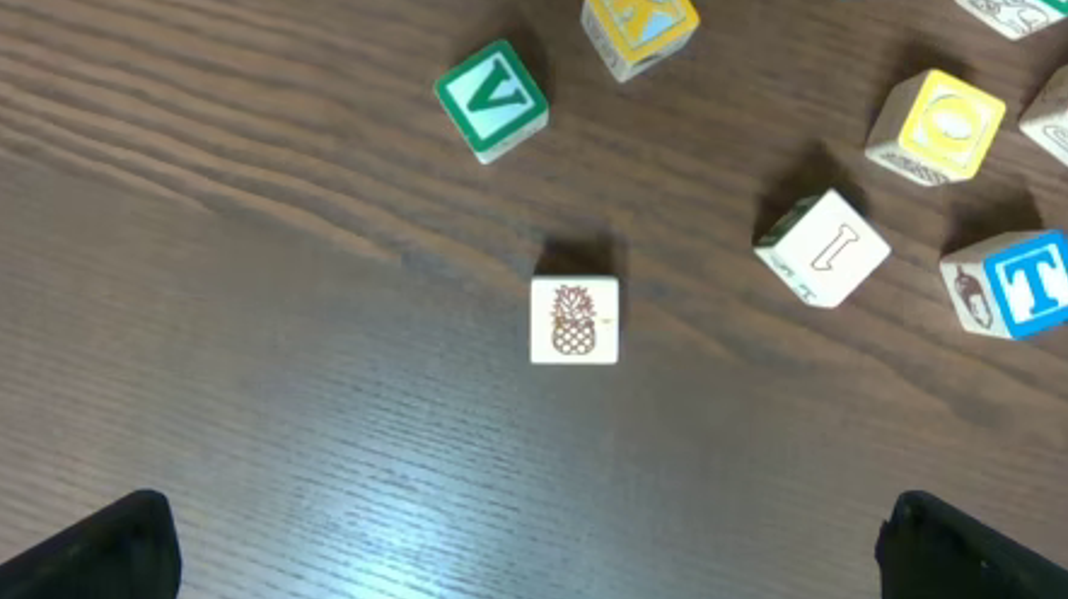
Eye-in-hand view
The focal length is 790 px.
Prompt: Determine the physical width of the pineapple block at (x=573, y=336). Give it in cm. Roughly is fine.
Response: Around 3 cm, I'd say.

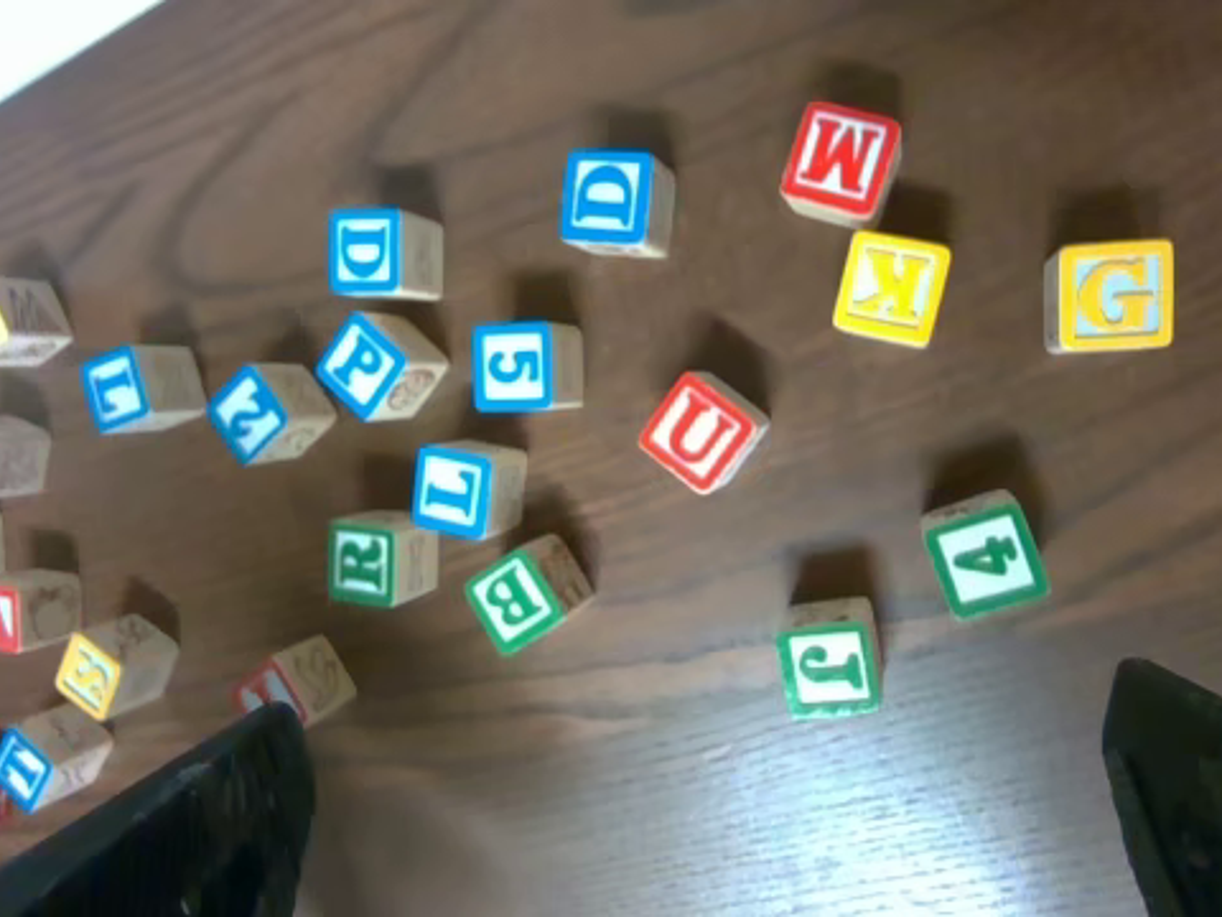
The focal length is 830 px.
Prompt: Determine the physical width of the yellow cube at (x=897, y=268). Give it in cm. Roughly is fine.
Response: Around 3 cm, I'd say.

